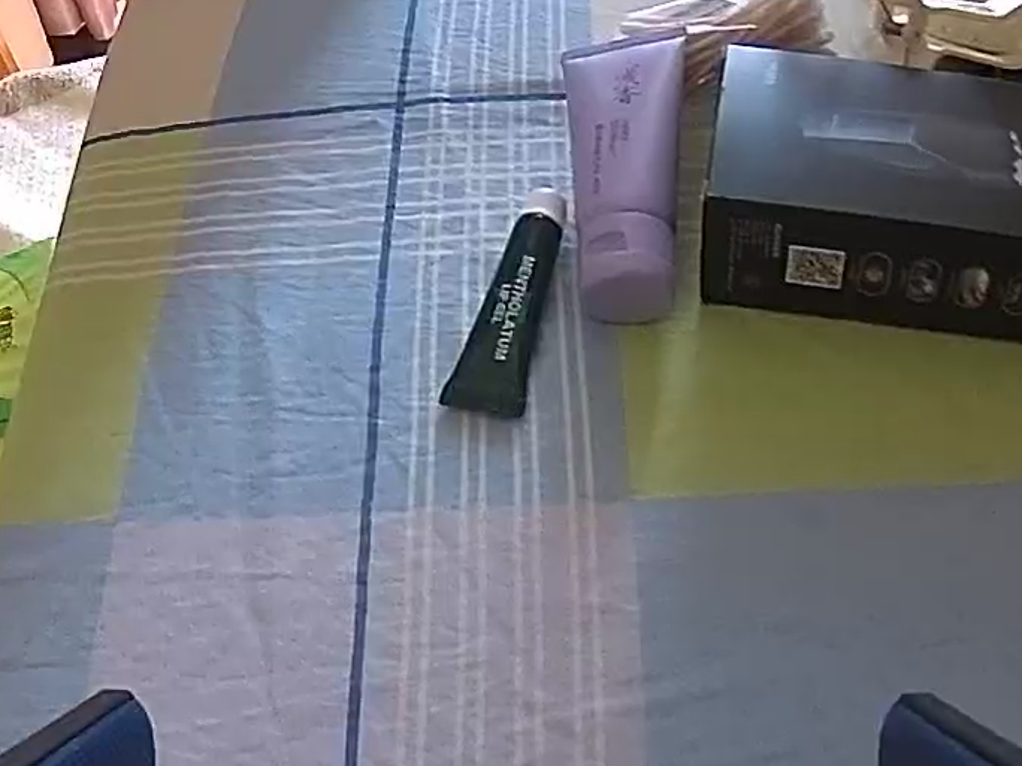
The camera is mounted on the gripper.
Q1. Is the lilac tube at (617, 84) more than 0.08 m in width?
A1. no

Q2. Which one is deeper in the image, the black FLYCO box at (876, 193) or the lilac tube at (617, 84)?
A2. lilac tube

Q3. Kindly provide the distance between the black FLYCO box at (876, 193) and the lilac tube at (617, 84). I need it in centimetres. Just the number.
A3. 10.1

